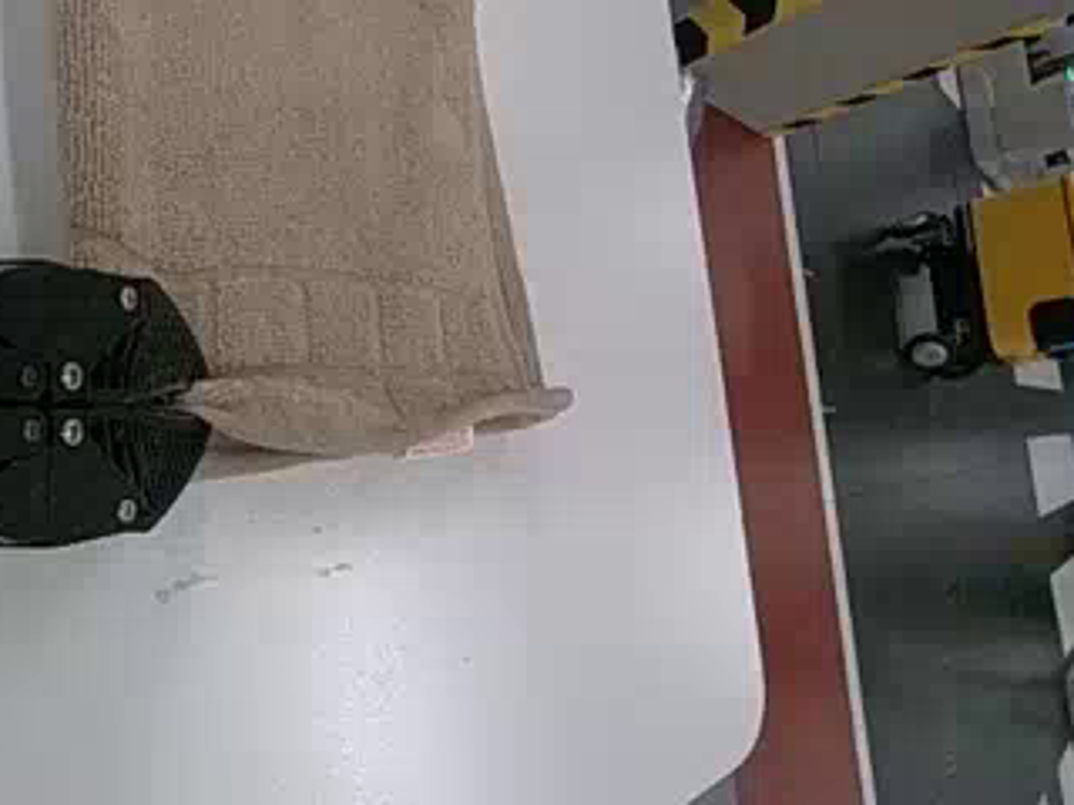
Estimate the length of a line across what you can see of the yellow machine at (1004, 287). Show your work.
Physical size ≈ 73.8 cm
Endpoints: (990, 198), (1017, 360)
Size in pixels = √((1017 − 990)² + (360 − 198)²) = 164 px
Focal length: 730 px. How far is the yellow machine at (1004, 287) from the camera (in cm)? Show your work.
Distance = focal length × physical size ÷ size in pixels = 730 × 73.8 ÷ 164 = 328.5 cm
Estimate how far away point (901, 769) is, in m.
2.509
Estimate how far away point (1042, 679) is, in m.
3.876
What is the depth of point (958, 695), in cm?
300.0
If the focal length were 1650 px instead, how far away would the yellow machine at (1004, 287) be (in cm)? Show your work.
Distance = focal length × physical size ÷ size in pixels = 1650 × 73.8 ÷ 164 = 742.5 cm
